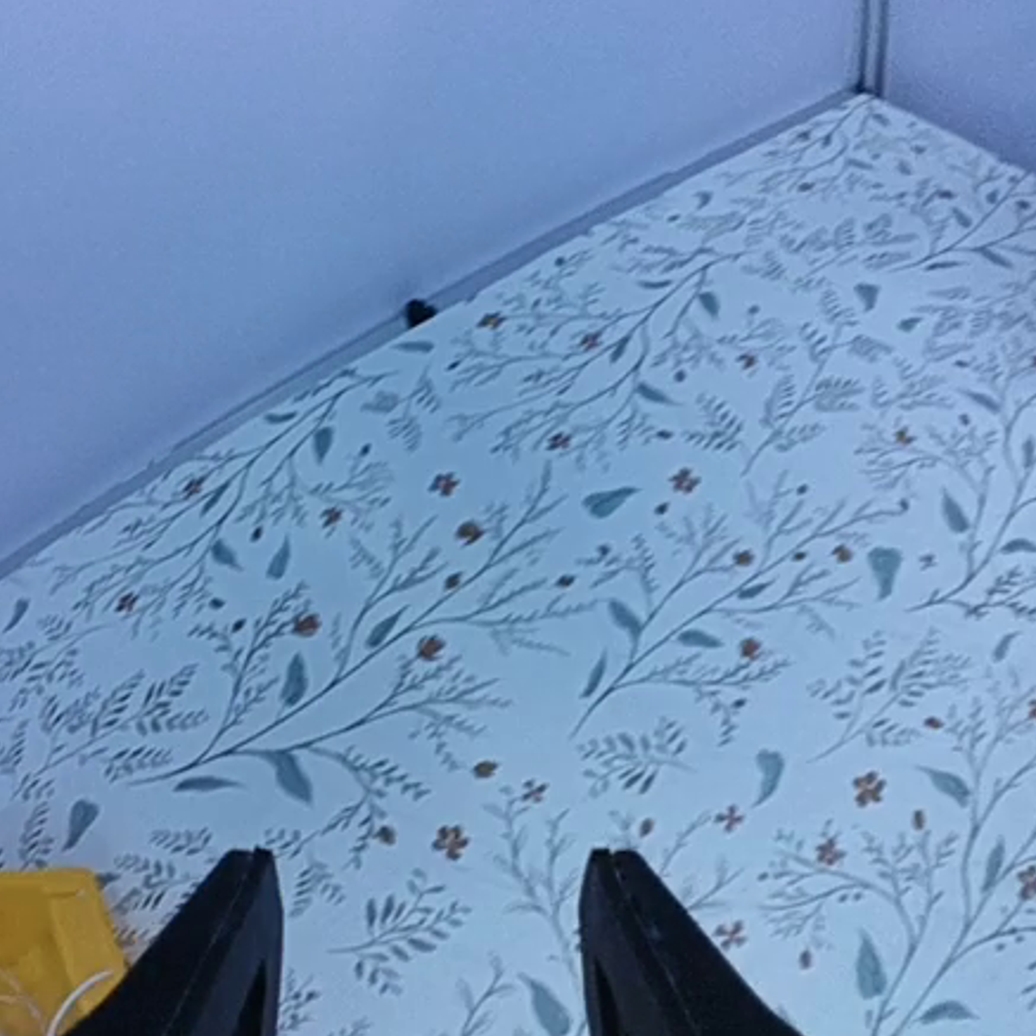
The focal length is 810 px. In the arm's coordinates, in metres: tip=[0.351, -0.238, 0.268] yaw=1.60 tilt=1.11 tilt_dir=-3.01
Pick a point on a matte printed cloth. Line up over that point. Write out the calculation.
Matte printed cloth: at (698, 553)
Going straight down, the gripper lands at: (563, 969)
Offset right in the picture: about 0.087 m
Offset up in the picture: about 0.206 m
Picture right, in the arm's axes = (cos(yaw), sin(yaw)) = (cos(1.60), sin(1.60)) = (-0.029, 1.000)
Picture up, in the arm's axes = (-sin(yaw), cos(yaw)) = (-1.000, -0.029)
Move = offset right * picture right + offset up * picture up = 0.087 * (-0.029, 1.000) + 0.206 * (-1.000, -0.029) = (-0.209, 0.081) m
Target = tip + move = (0.351, -0.238) + (-0.209, 0.081) = (0.142, -0.157) m
Distance to move = sqrt((-0.209)^2 + 0.081^2) = 0.224 m
Lined up before moving (within 0.02 m)? 0.224 >= 0.02, so no
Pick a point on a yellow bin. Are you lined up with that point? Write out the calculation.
Yellow bin: at (27, 925)
Going straight down, the gripper lands at: (563, 969)
Offset right in the picture: about -0.263 m
Offset up in the picture: about 0.007 m
Picture right, in the arm's axes = (cos(yaw), sin(yaw)) = (cos(1.60), sin(1.60)) = (-0.029, 1.000)
Picture up, in the arm's axes = (-sin(yaw), cos(yaw)) = (-1.000, -0.029)
Move = offset right * picture right + offset up * picture up = -0.263 * (-0.029, 1.000) + 0.007 * (-1.000, -0.029) = (0.001, -0.263) m
Target = tip + move = (0.351, -0.238) + (0.001, -0.263) = (0.352, -0.501) m
Distance to move = sqrt(0.001^2 + (-0.263)^2) = 0.263 m
Lined up (within 0.02 m)? 0.263 >= 0.02, so no
